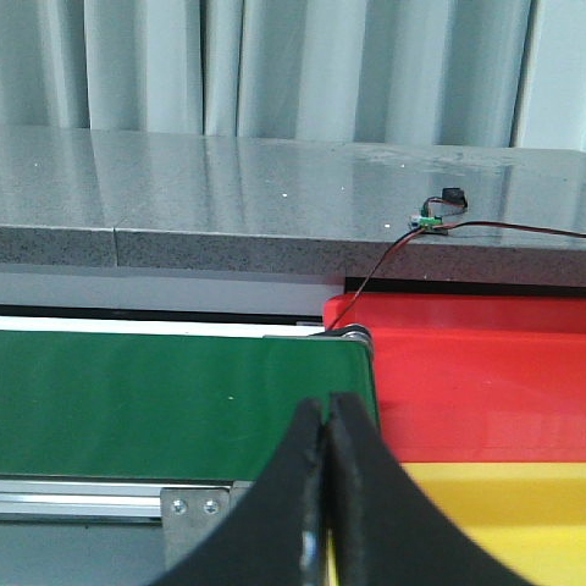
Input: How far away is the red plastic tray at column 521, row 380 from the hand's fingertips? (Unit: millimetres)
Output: 440 millimetres
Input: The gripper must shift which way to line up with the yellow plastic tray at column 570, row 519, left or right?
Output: right
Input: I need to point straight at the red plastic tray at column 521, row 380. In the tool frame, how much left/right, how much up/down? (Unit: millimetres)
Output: 166 millimetres right, 193 millimetres down
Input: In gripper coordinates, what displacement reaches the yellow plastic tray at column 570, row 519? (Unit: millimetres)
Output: 142 millimetres right, 188 millimetres down, 190 millimetres forward
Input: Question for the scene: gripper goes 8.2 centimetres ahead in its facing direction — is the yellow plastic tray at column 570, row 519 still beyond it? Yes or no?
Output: yes
